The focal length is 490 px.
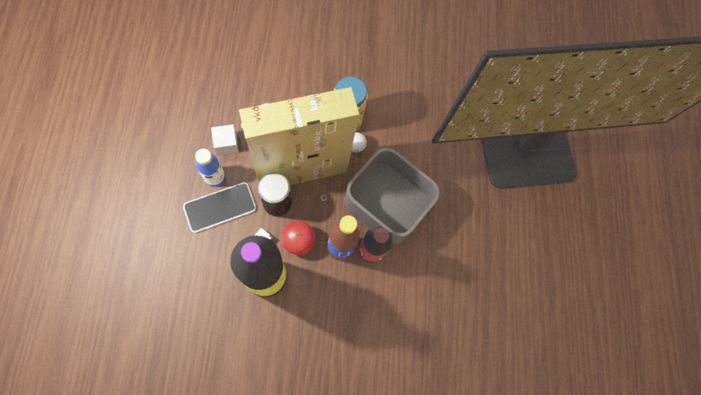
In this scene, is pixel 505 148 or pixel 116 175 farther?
pixel 505 148

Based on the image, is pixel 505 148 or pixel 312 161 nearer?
pixel 312 161

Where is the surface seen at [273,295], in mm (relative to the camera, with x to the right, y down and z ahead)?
(-165, 209, 1056)

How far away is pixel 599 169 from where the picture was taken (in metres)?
1.225

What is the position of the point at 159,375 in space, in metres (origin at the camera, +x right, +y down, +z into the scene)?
(-0.391, 0.364, 1.009)

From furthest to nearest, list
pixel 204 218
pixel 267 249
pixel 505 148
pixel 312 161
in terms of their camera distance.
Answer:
1. pixel 505 148
2. pixel 204 218
3. pixel 312 161
4. pixel 267 249

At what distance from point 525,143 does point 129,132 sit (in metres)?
0.934

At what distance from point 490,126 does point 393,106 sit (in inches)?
11.56

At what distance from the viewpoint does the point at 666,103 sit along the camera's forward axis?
101.3cm

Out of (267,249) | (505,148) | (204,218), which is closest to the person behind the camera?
(267,249)

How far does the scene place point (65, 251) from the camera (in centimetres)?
106.4

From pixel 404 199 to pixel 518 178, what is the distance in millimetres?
284

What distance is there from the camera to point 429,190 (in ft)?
3.687

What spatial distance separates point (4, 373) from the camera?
987 mm

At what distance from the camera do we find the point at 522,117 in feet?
3.229

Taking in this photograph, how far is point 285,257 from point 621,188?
83.8 centimetres

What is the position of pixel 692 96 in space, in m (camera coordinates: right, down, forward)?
(0.692, -0.203, 0.995)

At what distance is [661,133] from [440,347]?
0.805 meters

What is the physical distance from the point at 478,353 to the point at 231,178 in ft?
2.226

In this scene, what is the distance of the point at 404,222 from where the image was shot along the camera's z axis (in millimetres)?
1142

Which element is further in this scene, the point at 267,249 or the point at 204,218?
the point at 204,218

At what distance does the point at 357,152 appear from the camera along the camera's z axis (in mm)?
1167

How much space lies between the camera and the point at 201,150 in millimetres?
1012
